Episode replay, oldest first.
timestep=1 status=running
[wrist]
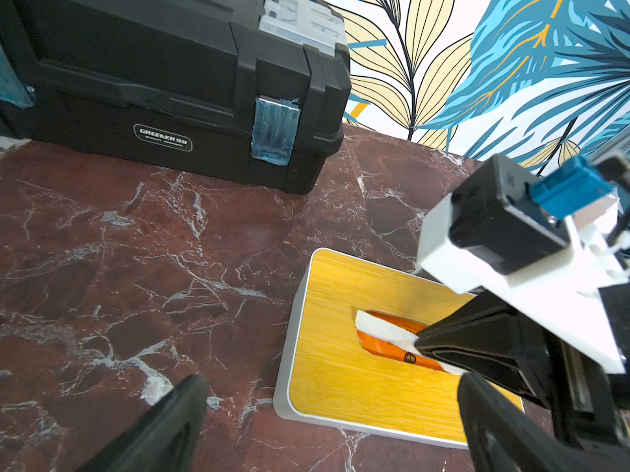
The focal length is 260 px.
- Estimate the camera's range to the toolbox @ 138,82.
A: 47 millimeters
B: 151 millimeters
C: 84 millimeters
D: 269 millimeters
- D
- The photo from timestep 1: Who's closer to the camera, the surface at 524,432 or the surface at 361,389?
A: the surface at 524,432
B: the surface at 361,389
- A
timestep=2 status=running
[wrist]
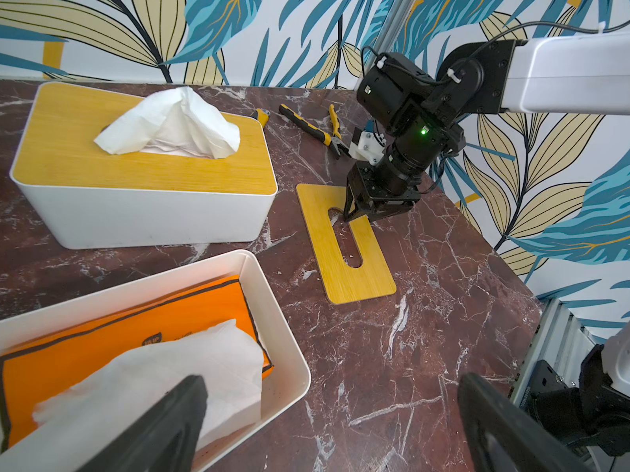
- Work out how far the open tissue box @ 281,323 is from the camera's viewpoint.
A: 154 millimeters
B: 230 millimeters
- B
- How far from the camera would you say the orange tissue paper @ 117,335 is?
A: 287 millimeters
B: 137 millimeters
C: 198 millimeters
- C
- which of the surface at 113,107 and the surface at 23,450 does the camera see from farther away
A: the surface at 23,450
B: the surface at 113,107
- B
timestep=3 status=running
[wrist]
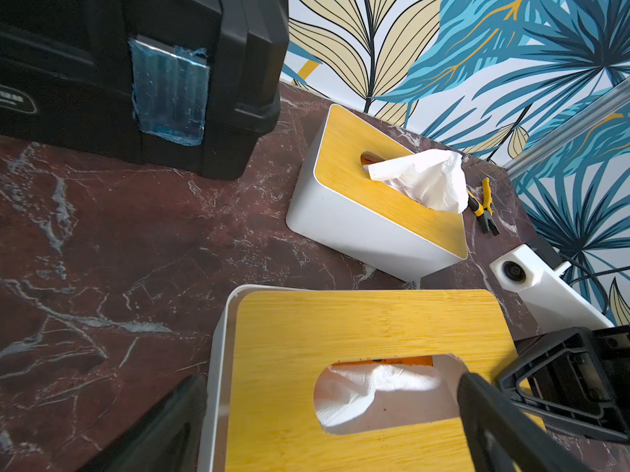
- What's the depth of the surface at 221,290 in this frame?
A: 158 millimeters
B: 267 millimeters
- B
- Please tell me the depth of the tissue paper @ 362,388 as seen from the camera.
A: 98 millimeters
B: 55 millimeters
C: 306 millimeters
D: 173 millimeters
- D
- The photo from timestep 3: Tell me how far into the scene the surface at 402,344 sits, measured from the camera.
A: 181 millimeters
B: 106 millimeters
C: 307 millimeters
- A
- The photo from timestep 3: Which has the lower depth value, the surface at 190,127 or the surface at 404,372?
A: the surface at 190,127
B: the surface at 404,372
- B
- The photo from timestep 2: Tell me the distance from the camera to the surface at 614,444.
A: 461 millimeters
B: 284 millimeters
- B
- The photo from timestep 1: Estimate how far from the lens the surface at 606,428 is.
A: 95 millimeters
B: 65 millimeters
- A
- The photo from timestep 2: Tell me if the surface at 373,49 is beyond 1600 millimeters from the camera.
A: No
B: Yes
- A
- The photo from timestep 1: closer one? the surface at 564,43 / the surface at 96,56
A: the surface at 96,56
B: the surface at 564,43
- A
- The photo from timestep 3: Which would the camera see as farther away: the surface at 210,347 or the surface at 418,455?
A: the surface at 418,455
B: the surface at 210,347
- B
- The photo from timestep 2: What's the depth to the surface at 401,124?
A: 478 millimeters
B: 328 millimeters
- B
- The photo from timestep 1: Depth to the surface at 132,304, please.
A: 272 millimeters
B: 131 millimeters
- A
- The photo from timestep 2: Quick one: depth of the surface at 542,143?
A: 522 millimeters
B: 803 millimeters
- A
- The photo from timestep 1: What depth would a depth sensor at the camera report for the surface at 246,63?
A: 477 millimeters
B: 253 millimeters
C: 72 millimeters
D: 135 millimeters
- B
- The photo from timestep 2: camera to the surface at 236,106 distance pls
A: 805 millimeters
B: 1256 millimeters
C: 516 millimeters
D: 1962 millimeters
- C
